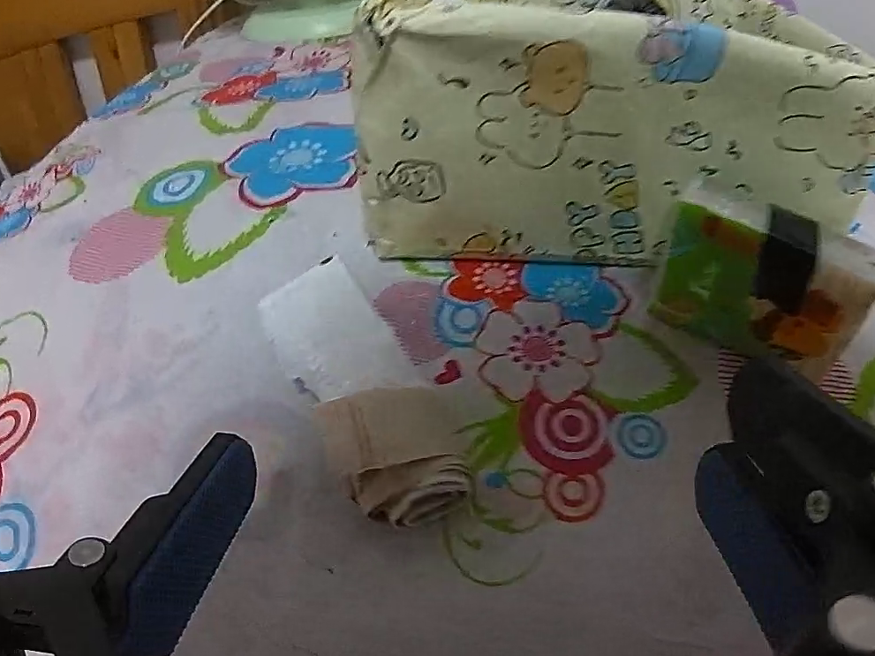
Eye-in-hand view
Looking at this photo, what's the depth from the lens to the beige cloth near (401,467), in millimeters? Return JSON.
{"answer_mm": 128}

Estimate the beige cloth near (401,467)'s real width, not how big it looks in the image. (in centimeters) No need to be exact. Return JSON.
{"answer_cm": 3}

